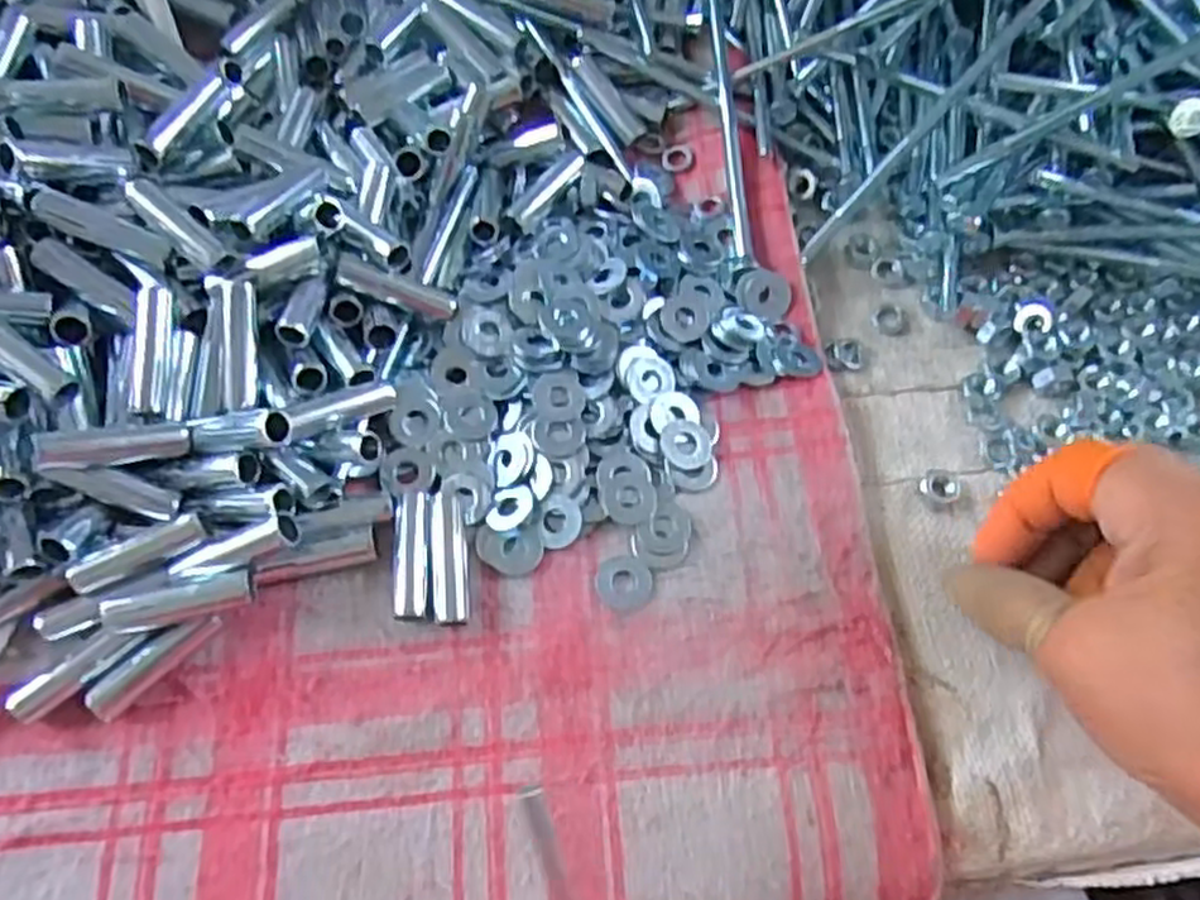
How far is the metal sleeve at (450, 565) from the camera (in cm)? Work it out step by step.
Opposite edges: (447, 491), (452, 625)
Real size ≈ 4.4 cm
Size in the image = √((452 - 447)² + (625 - 491)²) = 134 px
Focal length ≈ 890 px
Depth = focal length · real size / size in the image = 890 · 4.4 / 134 = 29.2 cm
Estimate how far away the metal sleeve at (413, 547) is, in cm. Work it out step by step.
Opposite edges: (411, 491), (411, 620)
Real size ≈ 4.2 cm
Size in the image = 620 - 491 = 129 px
Depth = focal length · real size / size in the image = 890 · 4.2 / 129 = 29.0 cm
